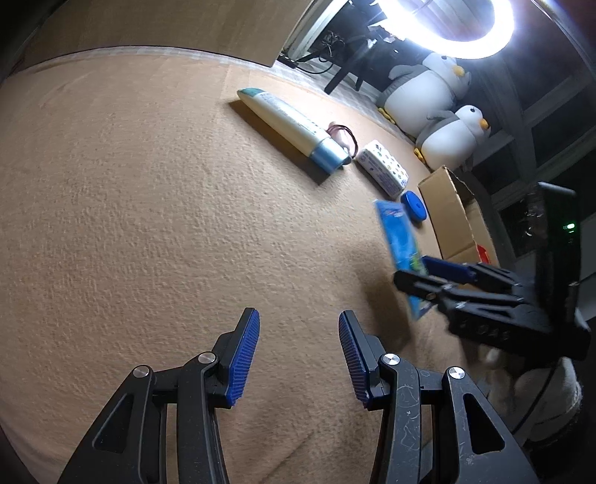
| far object point (161, 376) vs point (347, 268) | point (347, 268) |
| point (156, 316) distance to camera | 11.2 cm |
| point (240, 210) distance from point (196, 202) | 3.4 cm |
| point (161, 376)–point (156, 316) distance | 5.8 cm |
